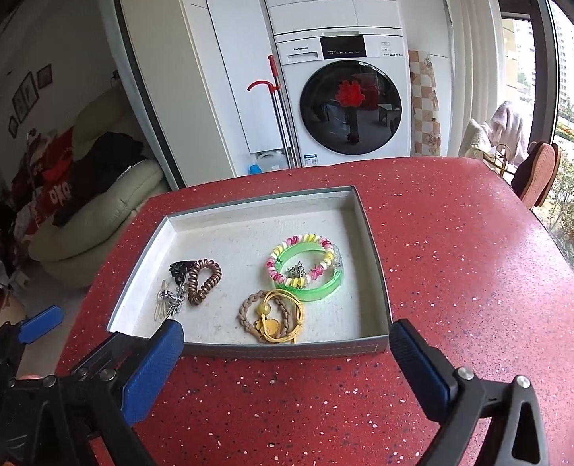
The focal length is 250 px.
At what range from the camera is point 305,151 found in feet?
4.001

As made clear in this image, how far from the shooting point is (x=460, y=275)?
0.708ft

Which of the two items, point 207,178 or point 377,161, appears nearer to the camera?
point 377,161

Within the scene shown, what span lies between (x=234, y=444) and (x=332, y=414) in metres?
0.085

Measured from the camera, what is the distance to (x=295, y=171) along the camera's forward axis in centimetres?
45.9

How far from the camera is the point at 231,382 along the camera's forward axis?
7.26 inches

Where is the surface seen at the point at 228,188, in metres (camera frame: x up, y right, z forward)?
(0.086, -0.113, 0.459)

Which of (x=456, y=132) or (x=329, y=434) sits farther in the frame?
(x=456, y=132)

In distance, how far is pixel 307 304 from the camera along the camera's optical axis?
23.0 centimetres

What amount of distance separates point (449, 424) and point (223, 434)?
0.186 meters

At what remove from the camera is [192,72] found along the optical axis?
731mm

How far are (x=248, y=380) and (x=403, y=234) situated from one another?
0.239m

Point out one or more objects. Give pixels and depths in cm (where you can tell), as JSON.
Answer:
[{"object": "bangle", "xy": [317, 292]}, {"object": "shallow grey tray", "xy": [372, 256], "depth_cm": 23.1}, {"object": "coil hair tie", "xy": [204, 281]}, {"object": "red speckled desk", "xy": [470, 298], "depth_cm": 19.2}]

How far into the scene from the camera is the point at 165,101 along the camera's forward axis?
0.806m

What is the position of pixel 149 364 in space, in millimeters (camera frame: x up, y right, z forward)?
(-48, -51, 70)

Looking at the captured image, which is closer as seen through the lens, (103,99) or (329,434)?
(329,434)

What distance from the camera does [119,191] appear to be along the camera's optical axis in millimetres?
810

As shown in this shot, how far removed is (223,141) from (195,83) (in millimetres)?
278
